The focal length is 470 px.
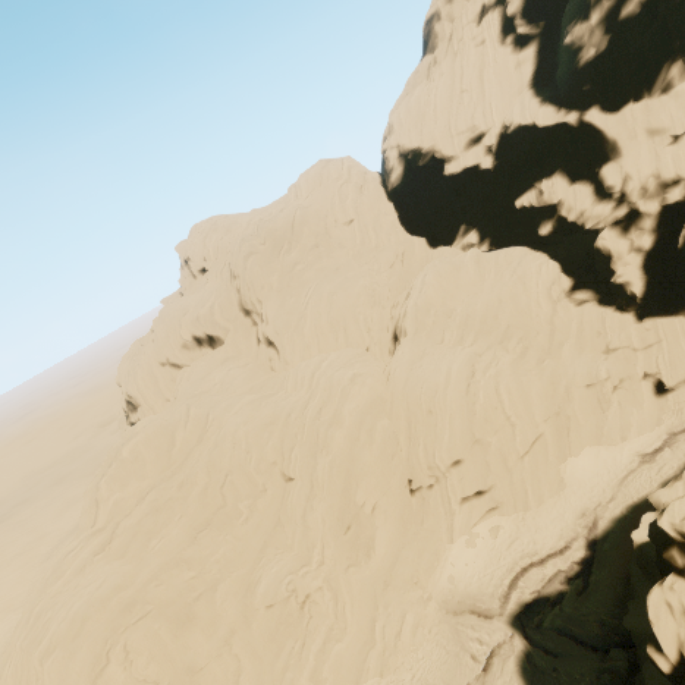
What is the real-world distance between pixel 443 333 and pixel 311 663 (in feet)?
78.2

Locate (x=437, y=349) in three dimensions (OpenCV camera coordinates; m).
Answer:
(7.43, 0.47, 36.75)

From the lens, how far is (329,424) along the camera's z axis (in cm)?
3289

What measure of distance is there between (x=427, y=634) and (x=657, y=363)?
2440 centimetres

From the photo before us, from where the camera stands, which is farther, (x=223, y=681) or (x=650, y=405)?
(x=650, y=405)

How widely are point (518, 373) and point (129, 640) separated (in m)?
28.8

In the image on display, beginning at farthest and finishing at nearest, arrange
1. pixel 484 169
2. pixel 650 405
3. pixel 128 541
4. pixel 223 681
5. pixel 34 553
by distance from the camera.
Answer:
pixel 34 553, pixel 484 169, pixel 650 405, pixel 128 541, pixel 223 681

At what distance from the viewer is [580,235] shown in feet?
137

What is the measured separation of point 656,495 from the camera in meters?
23.3

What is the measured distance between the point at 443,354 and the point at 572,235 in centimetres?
1820

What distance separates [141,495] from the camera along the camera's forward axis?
3248cm

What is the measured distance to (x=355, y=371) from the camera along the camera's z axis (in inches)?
1383

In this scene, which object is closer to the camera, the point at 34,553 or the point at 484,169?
the point at 484,169

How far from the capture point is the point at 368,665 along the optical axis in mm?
27543

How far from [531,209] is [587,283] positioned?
27.7 feet

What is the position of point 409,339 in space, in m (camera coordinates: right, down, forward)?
(5.55, -0.35, 38.76)

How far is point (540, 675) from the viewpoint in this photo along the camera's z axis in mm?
23691

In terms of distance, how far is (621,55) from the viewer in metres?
32.6

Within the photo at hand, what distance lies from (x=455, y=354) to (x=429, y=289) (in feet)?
25.0

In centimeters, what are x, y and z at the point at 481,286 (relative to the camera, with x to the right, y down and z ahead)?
(1224, -501, 4119)

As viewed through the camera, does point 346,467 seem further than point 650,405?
No

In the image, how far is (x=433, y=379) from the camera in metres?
33.9

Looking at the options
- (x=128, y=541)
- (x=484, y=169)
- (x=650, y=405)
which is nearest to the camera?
(x=128, y=541)
